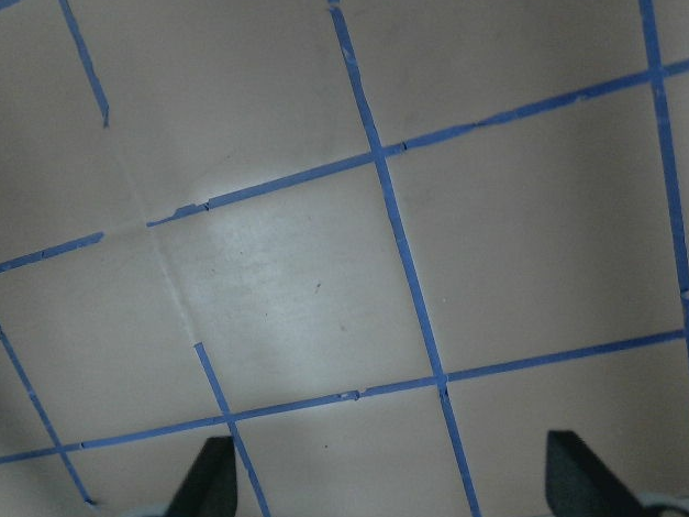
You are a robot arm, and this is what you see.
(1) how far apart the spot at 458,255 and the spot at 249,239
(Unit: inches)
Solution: 8.2
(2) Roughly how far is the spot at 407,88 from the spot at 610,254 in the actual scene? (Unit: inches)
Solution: 9.5
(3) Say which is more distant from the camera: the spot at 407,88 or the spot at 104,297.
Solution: spot at 104,297
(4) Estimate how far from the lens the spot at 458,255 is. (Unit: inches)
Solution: 19.2
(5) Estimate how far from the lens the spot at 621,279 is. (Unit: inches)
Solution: 18.4
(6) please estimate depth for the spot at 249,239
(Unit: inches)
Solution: 20.4
